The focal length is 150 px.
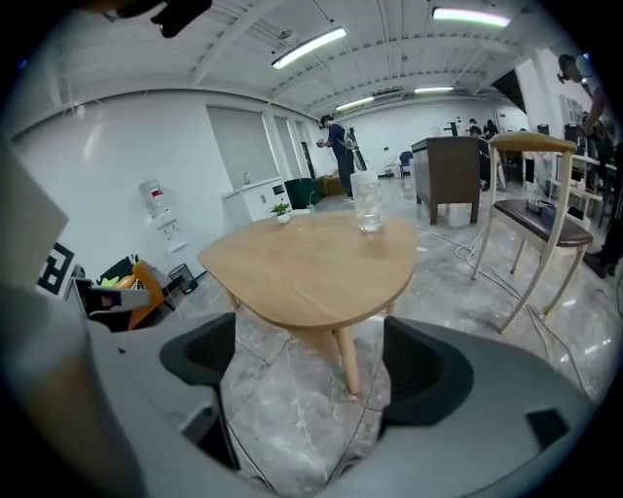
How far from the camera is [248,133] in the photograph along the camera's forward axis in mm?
2451

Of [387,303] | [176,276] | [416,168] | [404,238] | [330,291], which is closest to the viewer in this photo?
[387,303]

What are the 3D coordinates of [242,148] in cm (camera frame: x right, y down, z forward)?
(-129.6, -189.0, 237.0)

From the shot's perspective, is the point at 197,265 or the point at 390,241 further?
the point at 197,265

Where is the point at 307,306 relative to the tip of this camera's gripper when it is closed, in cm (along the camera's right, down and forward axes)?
(0.2, 3.4, 9.5)

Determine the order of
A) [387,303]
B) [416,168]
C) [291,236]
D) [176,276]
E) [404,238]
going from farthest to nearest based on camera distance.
[416,168]
[176,276]
[291,236]
[404,238]
[387,303]

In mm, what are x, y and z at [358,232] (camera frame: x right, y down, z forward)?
(126, -35, 370)

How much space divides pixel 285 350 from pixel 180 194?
2154 millimetres

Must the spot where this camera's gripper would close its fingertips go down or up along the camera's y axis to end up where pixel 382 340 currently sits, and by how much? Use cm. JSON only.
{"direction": "down", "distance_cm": 31.8}

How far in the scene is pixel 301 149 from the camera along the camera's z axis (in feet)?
12.693

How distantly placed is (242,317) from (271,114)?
421.3 centimetres

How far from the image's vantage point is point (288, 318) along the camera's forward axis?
190 millimetres

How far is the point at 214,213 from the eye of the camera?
191.9cm

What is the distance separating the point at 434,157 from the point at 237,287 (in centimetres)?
148.4

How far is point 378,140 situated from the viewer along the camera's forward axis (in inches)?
164.19

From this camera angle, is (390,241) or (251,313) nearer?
(390,241)

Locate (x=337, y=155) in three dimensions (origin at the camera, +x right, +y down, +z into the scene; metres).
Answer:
(0.506, -1.710, 2.465)

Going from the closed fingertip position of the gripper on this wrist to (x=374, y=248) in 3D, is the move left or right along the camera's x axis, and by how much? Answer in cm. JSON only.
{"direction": "right", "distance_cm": 13.8}

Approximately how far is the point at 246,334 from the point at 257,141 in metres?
3.465

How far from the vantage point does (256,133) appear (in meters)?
2.627

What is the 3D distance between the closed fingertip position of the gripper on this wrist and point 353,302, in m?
0.106

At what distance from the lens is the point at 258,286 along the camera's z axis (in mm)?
279

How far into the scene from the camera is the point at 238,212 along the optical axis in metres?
2.016

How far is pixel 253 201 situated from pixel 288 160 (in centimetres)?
231.1

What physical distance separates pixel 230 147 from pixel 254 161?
1.935ft

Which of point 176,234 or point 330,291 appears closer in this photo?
point 330,291

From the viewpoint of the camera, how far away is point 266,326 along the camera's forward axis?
0.704m
